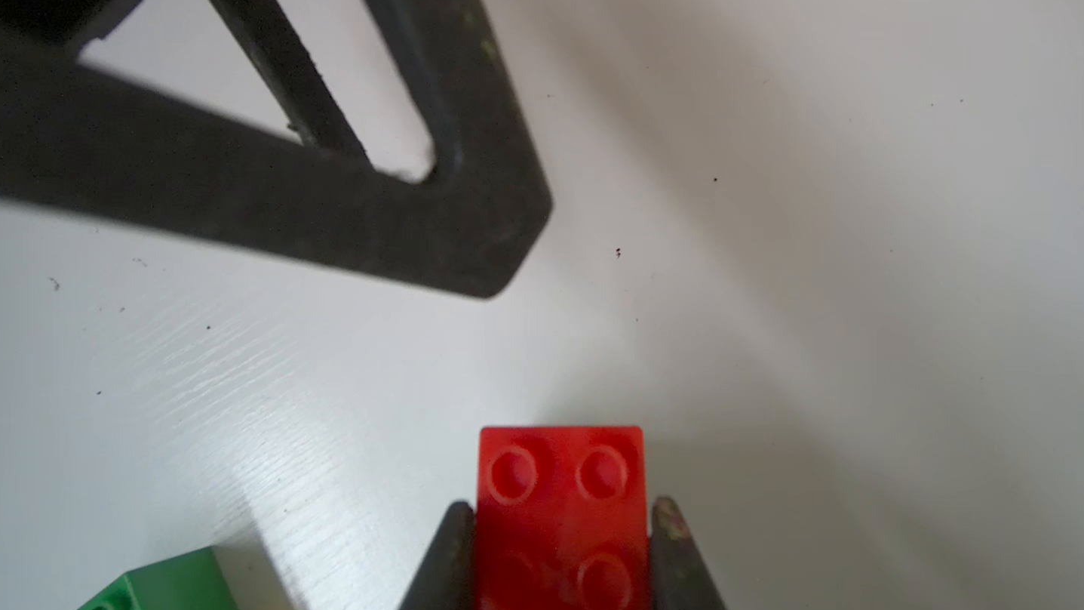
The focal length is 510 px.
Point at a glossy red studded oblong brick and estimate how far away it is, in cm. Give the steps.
Location: (563, 602)
Edges: (475, 568), (647, 568)
Size in pixels = 647 - 475 = 172 px
Real size ≈ 2.8 cm
Distance from the camera = focal length · real size / size in pixels = 510 · 2.8 / 172 = 8.3 cm
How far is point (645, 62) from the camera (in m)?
0.255
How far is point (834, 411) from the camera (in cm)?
20.4
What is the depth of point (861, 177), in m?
0.237
